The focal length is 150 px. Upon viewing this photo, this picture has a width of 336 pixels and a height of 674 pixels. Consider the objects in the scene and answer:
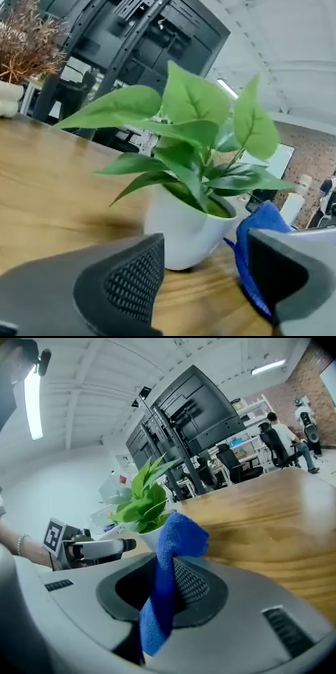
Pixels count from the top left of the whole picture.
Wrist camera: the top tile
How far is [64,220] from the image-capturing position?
0.516ft

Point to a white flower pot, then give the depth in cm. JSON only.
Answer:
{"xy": [185, 231], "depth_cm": 12.9}

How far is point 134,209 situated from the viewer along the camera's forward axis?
0.245 meters

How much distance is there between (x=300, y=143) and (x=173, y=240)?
4313 millimetres

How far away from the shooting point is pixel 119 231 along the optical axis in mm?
184

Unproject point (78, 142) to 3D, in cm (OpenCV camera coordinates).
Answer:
(-25.6, -6.9, 42.1)

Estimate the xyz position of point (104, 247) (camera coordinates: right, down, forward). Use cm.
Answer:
(-3.1, 3.6, 6.8)

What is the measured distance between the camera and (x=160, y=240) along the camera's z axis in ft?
0.292

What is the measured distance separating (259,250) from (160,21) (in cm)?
80.7

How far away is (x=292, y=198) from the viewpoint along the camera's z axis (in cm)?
258.5

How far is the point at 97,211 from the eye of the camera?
0.657ft

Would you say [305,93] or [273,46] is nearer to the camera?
[273,46]

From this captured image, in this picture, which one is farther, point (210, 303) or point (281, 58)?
point (281, 58)

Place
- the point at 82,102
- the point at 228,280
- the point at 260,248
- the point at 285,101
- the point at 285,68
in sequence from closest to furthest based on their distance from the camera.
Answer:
the point at 260,248, the point at 228,280, the point at 82,102, the point at 285,68, the point at 285,101

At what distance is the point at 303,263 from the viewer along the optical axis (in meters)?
0.039

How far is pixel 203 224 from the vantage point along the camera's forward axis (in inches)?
4.94

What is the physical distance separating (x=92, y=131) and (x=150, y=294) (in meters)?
0.661

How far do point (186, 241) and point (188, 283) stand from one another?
55 millimetres
